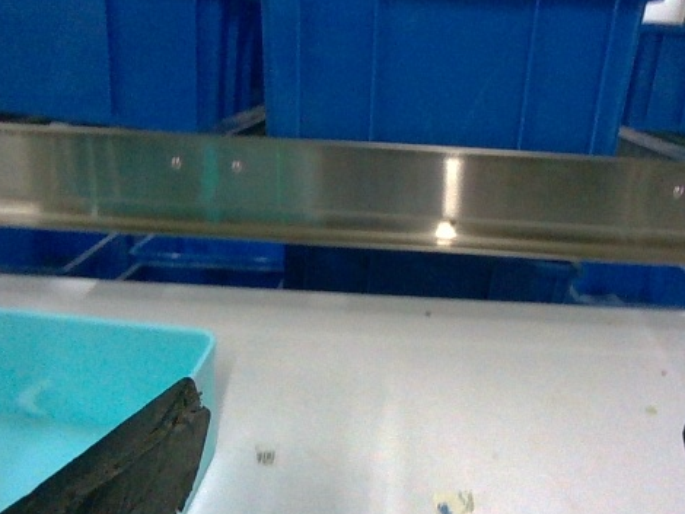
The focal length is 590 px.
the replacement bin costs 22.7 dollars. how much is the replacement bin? the replacement bin is 22.7 dollars.
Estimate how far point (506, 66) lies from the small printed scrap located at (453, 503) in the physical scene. about 36.7 cm
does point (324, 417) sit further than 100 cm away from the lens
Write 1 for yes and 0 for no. 0
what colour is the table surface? white
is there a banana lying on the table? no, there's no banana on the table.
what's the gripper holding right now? it doesn't look like the gripper is holding anything.
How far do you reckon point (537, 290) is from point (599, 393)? about 43.7 cm
